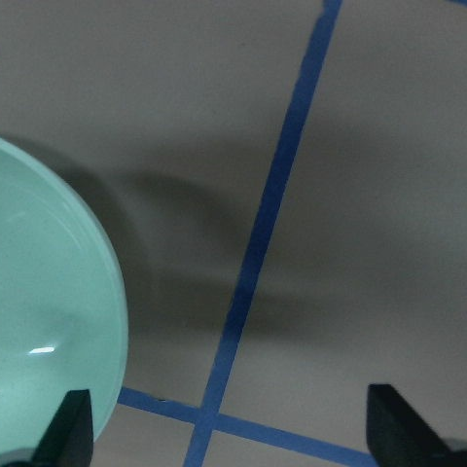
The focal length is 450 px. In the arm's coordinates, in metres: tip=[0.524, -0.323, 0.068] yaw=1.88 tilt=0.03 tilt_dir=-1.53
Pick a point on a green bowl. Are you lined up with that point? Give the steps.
Green bowl: at (1, 302)
Spot straight below the gripper: (221, 337)
Error right in the picture ≈ -0.107 m
Error up in the picture ≈ 0.020 m
Picture right, in the arm's axes = (cos(yaw), sin(yaw)) = (cos(1.88), sin(1.88)) = (-0.304, 0.953)
Picture up, in the arm's axes = (-sin(yaw), cos(yaw)) = (-0.953, -0.304)
Move = error right × picture right + error up × picture up = -0.107 × (-0.304, 0.953) + 0.020 × (-0.953, -0.304) = (0.013, -0.108) m
Goal = tip + move = (0.524, -0.323) + (0.013, -0.108) = (0.537, -0.431) m
Length of the move = √(0.013² + (-0.108)²) = 0.109 m
Lined up (within 0.02 m)? 0.109 ≥ 0.02, so no
